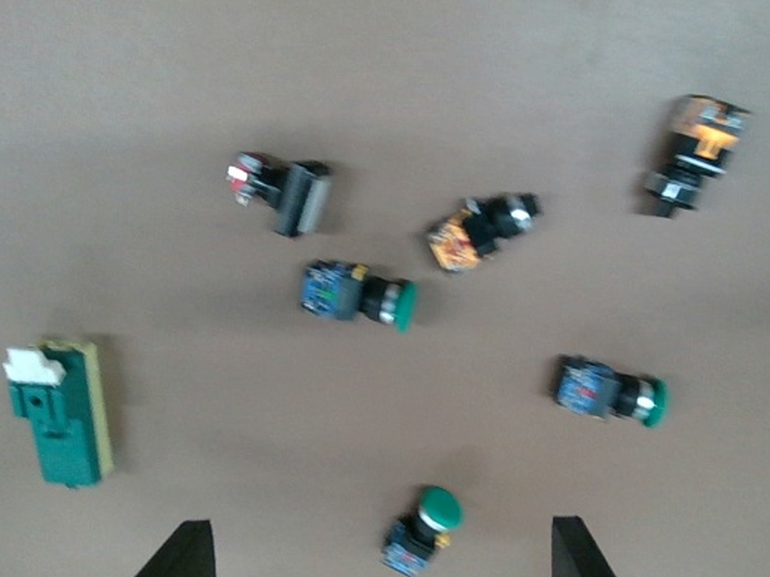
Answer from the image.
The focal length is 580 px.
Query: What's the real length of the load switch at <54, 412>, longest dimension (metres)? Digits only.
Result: 0.122
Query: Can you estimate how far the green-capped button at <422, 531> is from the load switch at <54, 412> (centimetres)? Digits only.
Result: 30.1
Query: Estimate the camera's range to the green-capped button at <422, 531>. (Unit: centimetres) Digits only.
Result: 47.6
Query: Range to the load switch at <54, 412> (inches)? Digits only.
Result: 17.0
